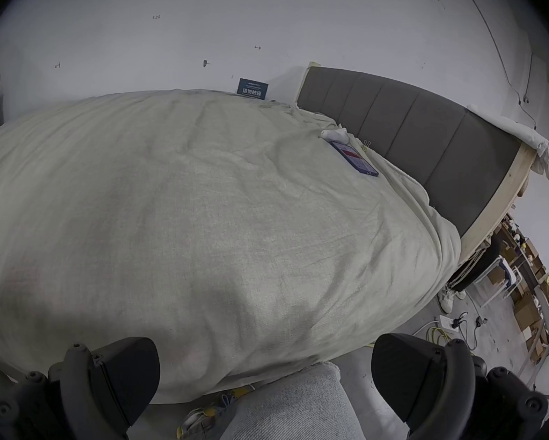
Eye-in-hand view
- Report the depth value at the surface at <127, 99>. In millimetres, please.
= 533
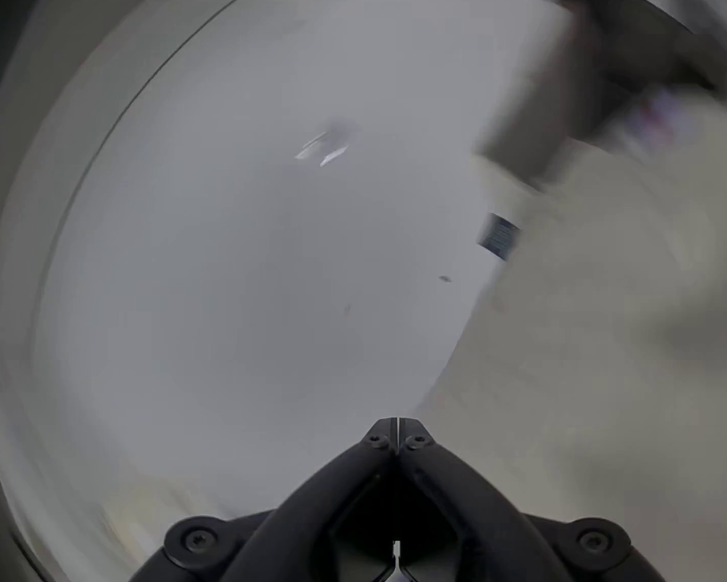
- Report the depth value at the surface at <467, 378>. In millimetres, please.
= 823
